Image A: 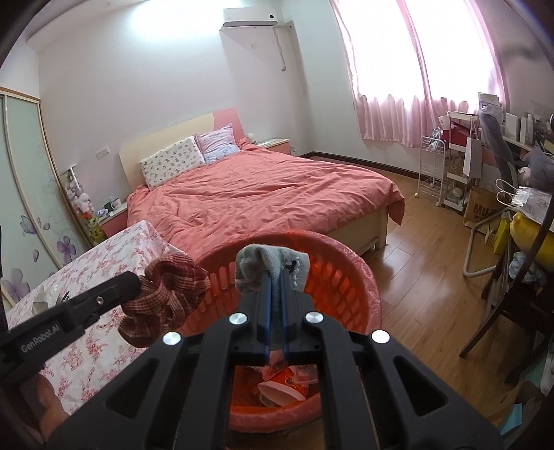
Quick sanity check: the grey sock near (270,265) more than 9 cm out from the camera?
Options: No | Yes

Yes

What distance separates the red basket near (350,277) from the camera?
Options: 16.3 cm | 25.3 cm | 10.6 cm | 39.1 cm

25.3 cm

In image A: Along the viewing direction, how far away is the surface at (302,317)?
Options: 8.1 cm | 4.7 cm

8.1 cm

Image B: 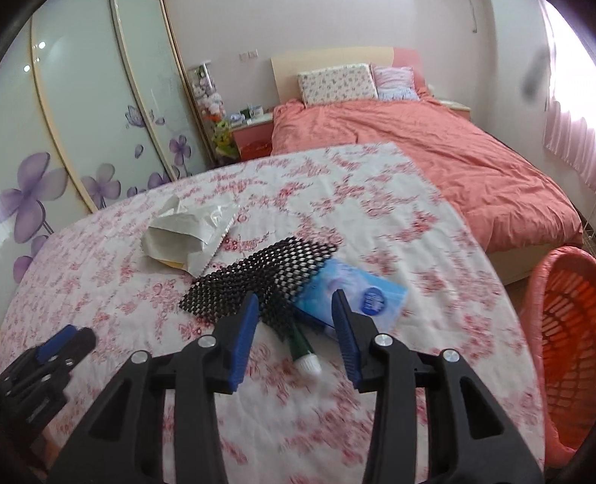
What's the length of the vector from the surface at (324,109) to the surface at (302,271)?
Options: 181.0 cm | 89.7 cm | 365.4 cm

181.0 cm

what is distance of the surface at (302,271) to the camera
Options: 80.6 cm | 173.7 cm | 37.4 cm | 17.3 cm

17.3 cm

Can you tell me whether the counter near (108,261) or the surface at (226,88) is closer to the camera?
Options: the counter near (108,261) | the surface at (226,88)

the counter near (108,261)

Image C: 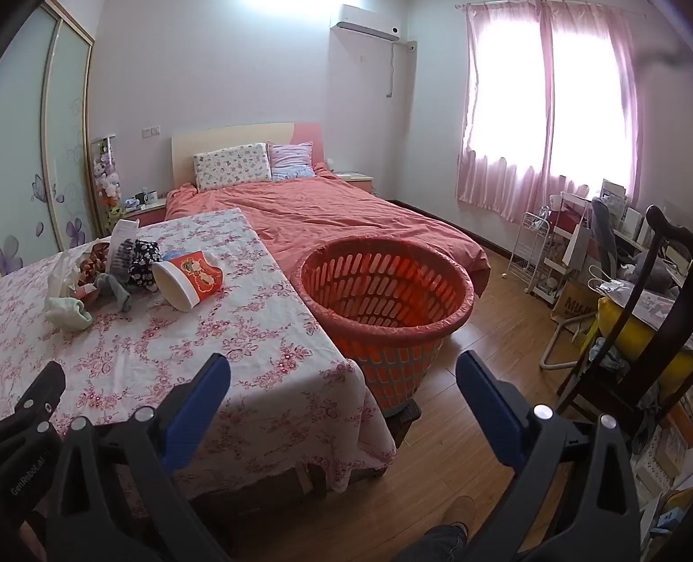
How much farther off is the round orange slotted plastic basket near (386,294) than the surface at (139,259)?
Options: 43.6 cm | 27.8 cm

27.8 cm

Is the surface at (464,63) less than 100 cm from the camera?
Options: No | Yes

No

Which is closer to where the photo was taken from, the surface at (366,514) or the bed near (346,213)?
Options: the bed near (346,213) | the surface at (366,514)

the surface at (366,514)

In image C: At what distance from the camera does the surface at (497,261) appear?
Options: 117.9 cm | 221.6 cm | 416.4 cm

221.6 cm

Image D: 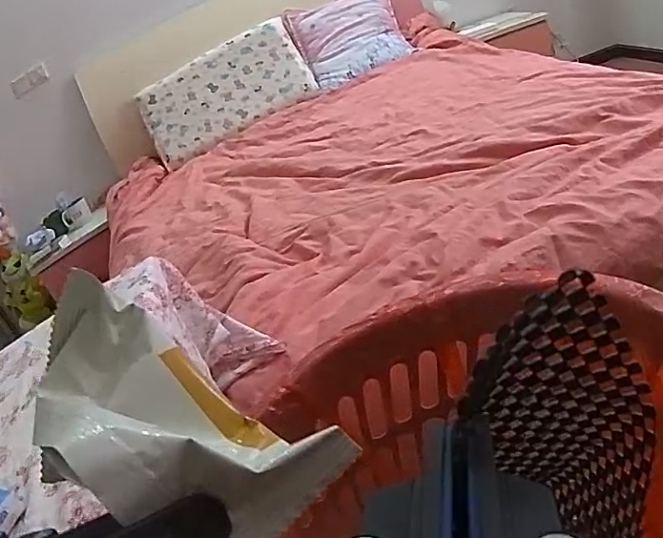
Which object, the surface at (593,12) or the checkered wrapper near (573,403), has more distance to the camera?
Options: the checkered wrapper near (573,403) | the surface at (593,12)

the surface at (593,12)

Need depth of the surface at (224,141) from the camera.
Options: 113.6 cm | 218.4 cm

218.4 cm

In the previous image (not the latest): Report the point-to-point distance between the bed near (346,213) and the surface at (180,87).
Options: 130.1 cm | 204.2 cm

204.2 cm

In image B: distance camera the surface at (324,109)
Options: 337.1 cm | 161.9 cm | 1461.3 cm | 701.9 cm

161.9 cm

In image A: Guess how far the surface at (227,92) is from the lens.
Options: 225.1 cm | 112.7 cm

225.1 cm

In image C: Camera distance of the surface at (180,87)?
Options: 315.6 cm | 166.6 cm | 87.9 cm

166.6 cm

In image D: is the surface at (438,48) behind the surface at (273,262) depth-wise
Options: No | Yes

Yes

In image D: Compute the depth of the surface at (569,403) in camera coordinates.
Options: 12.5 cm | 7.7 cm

12.5 cm

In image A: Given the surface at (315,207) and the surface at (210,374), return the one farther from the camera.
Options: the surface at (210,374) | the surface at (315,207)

the surface at (315,207)

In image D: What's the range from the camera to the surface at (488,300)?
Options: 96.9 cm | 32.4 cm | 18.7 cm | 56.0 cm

32.4 cm

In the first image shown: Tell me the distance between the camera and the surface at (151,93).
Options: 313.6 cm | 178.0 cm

178.0 cm

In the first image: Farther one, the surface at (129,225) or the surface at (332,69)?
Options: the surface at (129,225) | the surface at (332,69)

the surface at (332,69)

